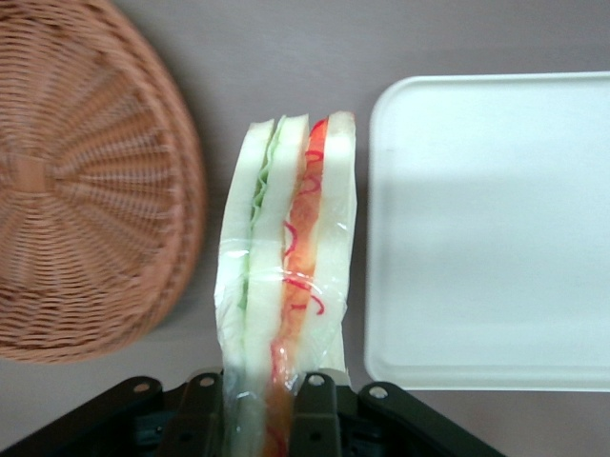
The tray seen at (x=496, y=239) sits 12 in from the camera.
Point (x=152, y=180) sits 11 in from the camera.
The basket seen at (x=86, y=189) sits 11 in from the camera.
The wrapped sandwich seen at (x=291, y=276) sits 5 in from the camera.
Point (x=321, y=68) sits 11 in from the camera.
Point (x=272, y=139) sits 6 in from the camera.
